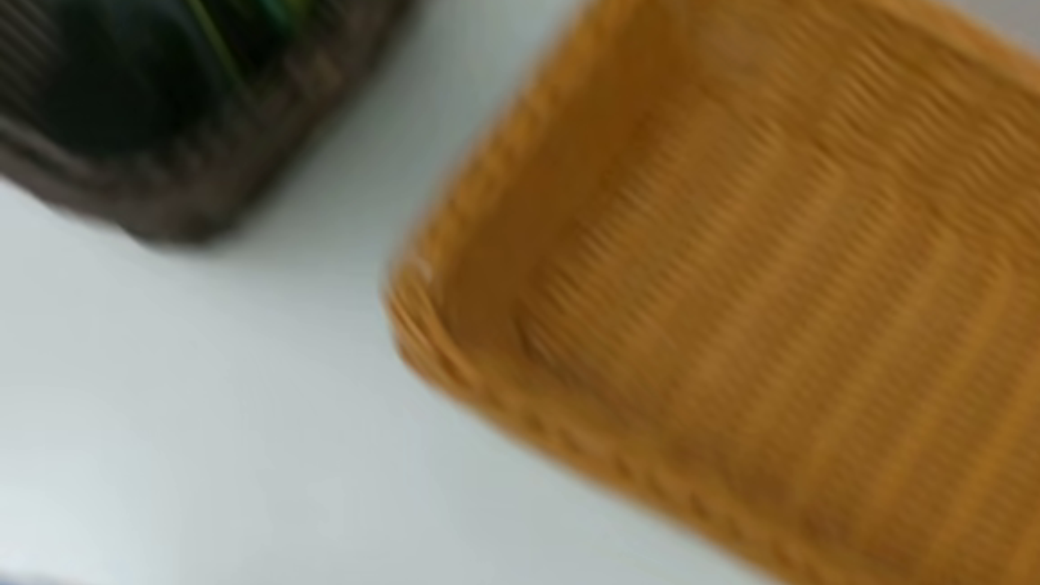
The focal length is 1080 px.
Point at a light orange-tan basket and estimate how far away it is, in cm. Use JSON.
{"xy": [794, 258], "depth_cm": 39.5}
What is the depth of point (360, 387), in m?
0.379
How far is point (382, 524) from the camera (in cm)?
36.6
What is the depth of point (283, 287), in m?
0.387
